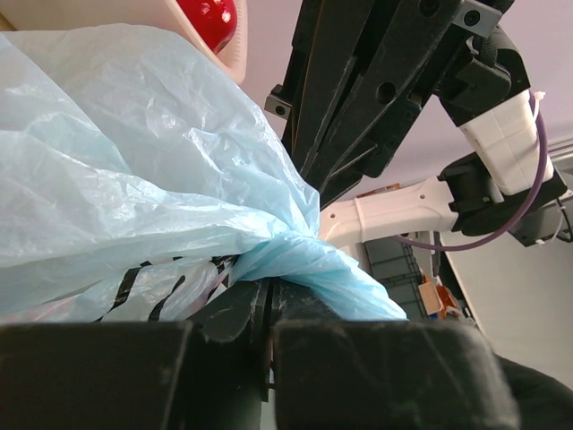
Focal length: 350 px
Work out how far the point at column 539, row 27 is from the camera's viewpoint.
604 mm
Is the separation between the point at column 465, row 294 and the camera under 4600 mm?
yes
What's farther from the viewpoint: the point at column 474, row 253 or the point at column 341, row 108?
the point at column 474, row 253
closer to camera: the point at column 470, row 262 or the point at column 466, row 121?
the point at column 466, row 121
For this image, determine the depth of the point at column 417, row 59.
134 mm
